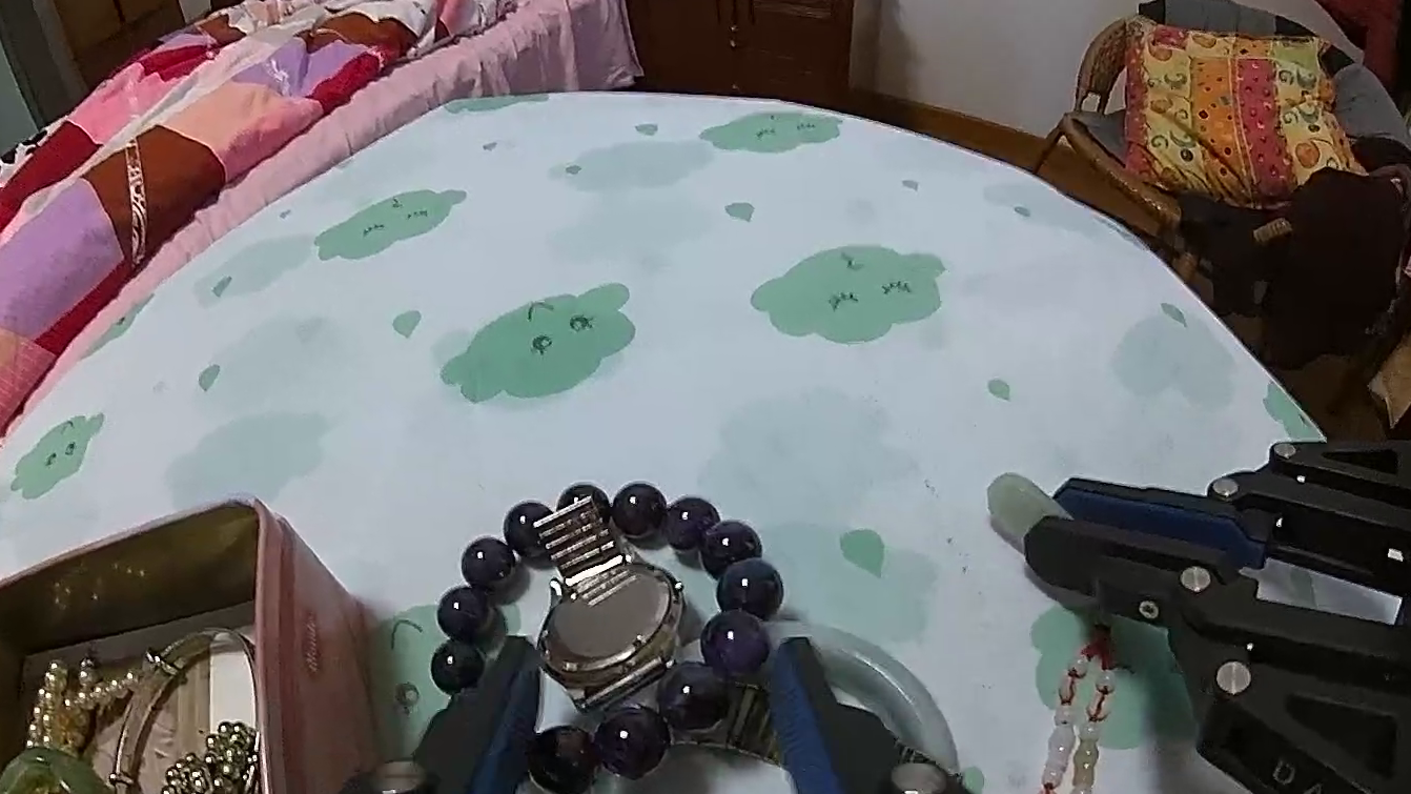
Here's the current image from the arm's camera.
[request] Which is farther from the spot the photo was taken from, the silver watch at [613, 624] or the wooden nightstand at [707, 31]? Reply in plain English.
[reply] Of the silver watch at [613, 624] and the wooden nightstand at [707, 31], the camera is farther from the wooden nightstand.
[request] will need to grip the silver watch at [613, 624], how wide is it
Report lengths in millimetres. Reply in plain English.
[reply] For the silver watch at [613, 624], the width is 28 millimeters.
